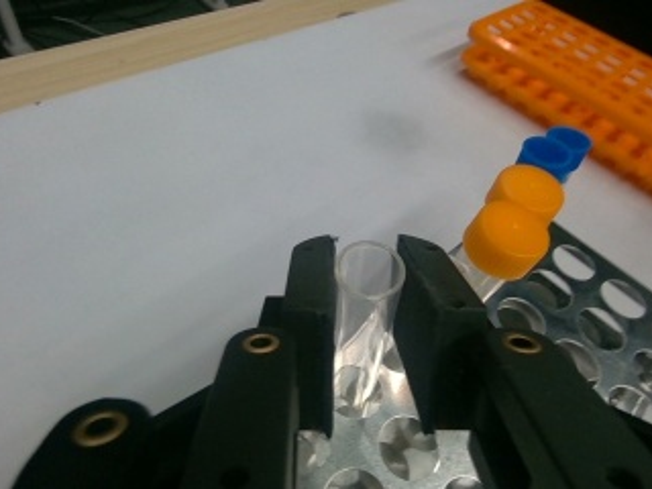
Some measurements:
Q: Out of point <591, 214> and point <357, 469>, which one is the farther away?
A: point <591, 214>
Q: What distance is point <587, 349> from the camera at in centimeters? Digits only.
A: 16.6
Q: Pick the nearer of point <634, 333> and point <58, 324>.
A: point <634, 333>
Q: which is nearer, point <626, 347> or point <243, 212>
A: point <626, 347>
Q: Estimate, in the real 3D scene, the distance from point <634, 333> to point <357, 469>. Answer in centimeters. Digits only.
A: 13.6
